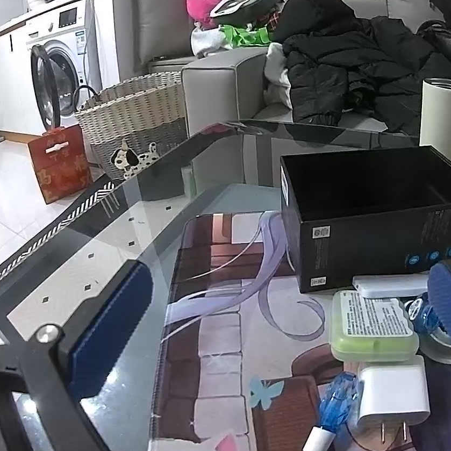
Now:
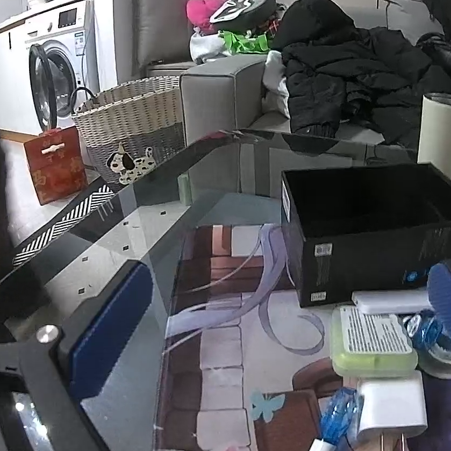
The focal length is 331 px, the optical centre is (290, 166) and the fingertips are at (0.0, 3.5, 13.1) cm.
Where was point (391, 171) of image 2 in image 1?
[391, 154]
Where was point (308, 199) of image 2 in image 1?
[308, 184]
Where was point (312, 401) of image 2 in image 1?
[312, 387]
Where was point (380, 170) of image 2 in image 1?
[380, 153]
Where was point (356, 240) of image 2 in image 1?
[354, 222]
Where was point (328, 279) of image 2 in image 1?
[328, 263]
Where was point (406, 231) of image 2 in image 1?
[407, 213]
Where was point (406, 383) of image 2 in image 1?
[407, 368]
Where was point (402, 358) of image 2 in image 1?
[403, 341]
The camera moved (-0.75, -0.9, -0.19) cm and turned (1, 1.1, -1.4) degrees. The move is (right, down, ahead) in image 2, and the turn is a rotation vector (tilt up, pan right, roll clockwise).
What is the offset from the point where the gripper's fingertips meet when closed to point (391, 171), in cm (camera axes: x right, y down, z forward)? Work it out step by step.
Match in image 1: (391, 154)
Lens distortion: small
Without the rotation = (391, 154) rotated by (-1, -1.1, 1.4) degrees = (384, 162)
Parallax in y = 162 − 171 = -9 px, too small to triangulate
Depth by eye ≈ 35.0 cm
Right of the camera ≈ 11.0 cm
Down from the camera ≈ 0.6 cm
From the fingertips = (right, down, depth) − fingertips = (11.0, 0.6, 35.0) − (0.0, 3.5, 13.1) = (11.0, -2.9, 21.9) cm
Is that point where the fingertips would close? no
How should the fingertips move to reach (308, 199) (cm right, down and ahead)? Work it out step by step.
Match in image 1: (308, 184)
Lens distortion: small
Without the rotation = (308, 184) rotated by (-1, -1.1, 1.4) degrees = (301, 190)
Parallax in y = 190 − 199 = -9 px, too small to triangulate
Depth by eye ≈ 34.6 cm
Right of the camera = (x − centre x) × depth ÷ focal length = (308 − 290) × 34.6 ÷ 331 = 1.9 cm
Down from the camera = (y − centre y) × depth ÷ focal length = (199 − 166) × 34.6 ÷ 331 = 3.4 cm
From the fingertips = (right, down, depth) − fingertips = (1.9, 3.4, 34.6) − (0.0, 3.5, 13.1) = (1.9, -0.1, 21.5) cm
Is that point where the fingertips would close? no
